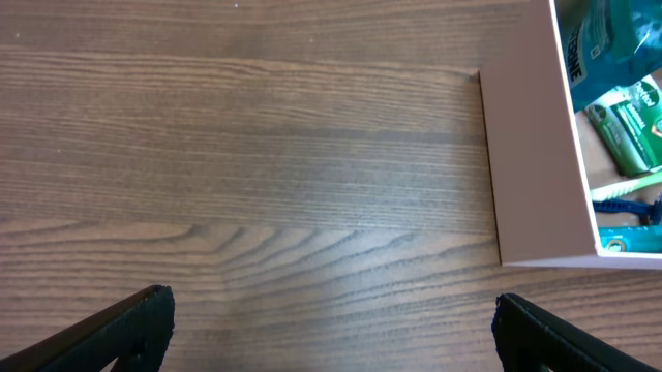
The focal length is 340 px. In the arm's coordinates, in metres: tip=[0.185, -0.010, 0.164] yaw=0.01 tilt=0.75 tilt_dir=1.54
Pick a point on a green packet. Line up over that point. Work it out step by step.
Green packet: pixel (624, 114)
Going straight down, the gripper lands at: (320, 293)
Offset right in the image ~ 0.255 m
Offset up in the image ~ 0.149 m
Image right, in the arm's axes = (cos(yaw), sin(yaw)) = (cos(0.01), sin(0.01)) = (1.000, 0.010)
Image up, in the arm's axes = (-sin(yaw), cos(yaw)) = (-0.010, 1.000)
Move = offset right * image right + offset up * image up = 0.255 * (1.000, 0.010) + 0.149 * (-0.010, 1.000) = (0.254, 0.152) m
New position = tip + move = (0.185, -0.010) + (0.254, 0.152) = (0.439, 0.142) m
Length of the move = sqrt(0.254**2 + 0.152**2) = 0.296 m
Lined up before moving (within 0.02 m)? 0.296 >= 0.02, so no
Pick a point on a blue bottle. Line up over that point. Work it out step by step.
Blue bottle: pixel (612, 44)
Going straight down, the gripper lands at: (320, 293)
Offset right in the image ~ 0.162 m
Offset up in the image ~ 0.140 m
Image right, in the arm's axes = (cos(yaw), sin(yaw)) = (cos(0.01), sin(0.01)) = (1.000, 0.010)
Image up, in the arm's axes = (-sin(yaw), cos(yaw)) = (-0.010, 1.000)
Move = offset right * image right + offset up * image up = 0.162 * (1.000, 0.010) + 0.140 * (-0.010, 1.000) = (0.161, 0.142) m
New position = tip + move = (0.185, -0.010) + (0.161, 0.142) = (0.346, 0.132) m
Length of the move = sqrt(0.161**2 + 0.142**2) = 0.215 m
Lined up before moving (within 0.02 m)? 0.215 >= 0.02, so no
